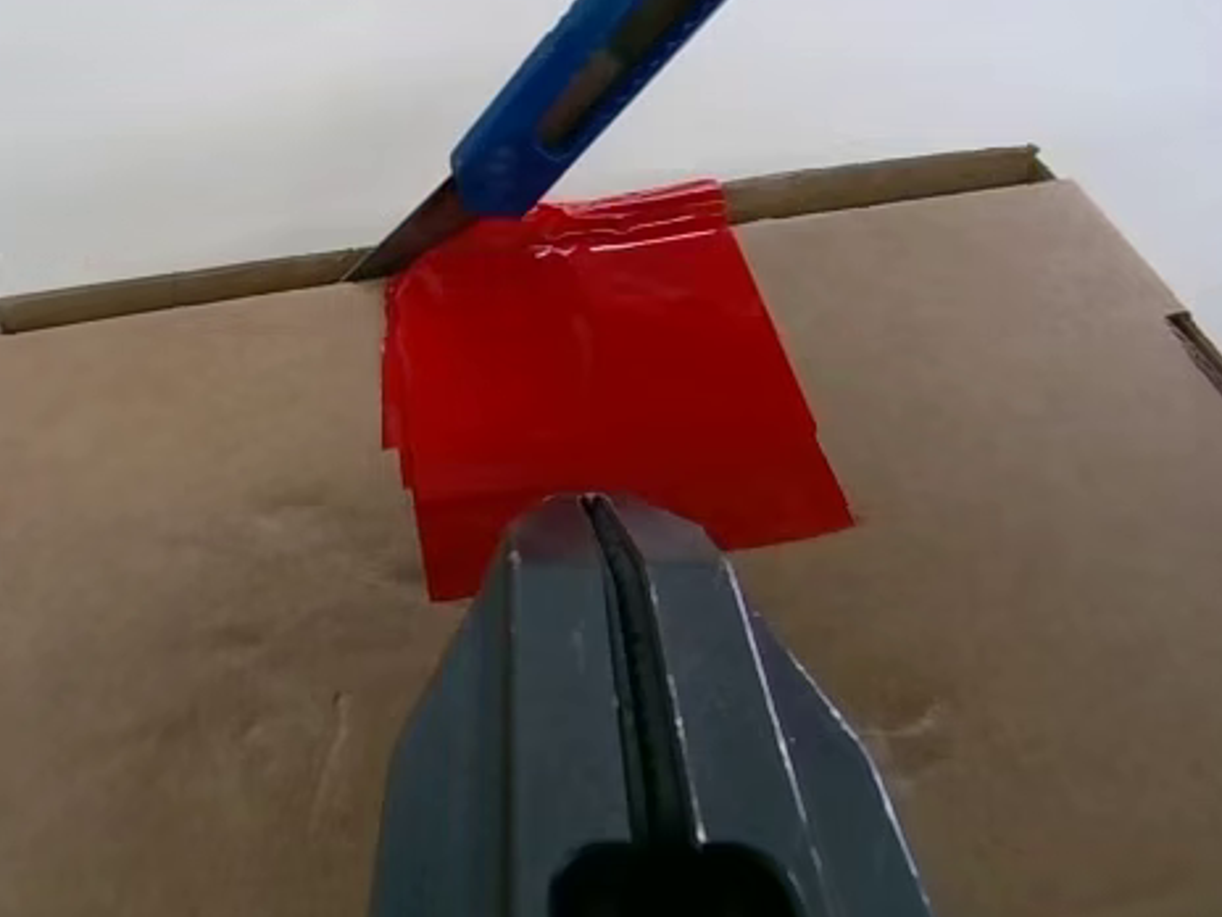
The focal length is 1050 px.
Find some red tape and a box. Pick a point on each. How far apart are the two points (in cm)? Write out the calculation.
Red tape: pixel (578, 346), depth ~ 12.7 cm
Box: pixel (1081, 623), depth ~ 10.5 cm
Difference in the image plane ~ 5.9 cm
Depth difference = 12.7 - 10.5 = 2.2 cm
Total distance = sqrt(difference in the image plane**2 + depth difference**2) = sqrt(5.9**2 + 2.2**2) = 6.3 cm
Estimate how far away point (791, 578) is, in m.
0.110
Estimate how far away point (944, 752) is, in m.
0.097
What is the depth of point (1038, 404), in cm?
12.3
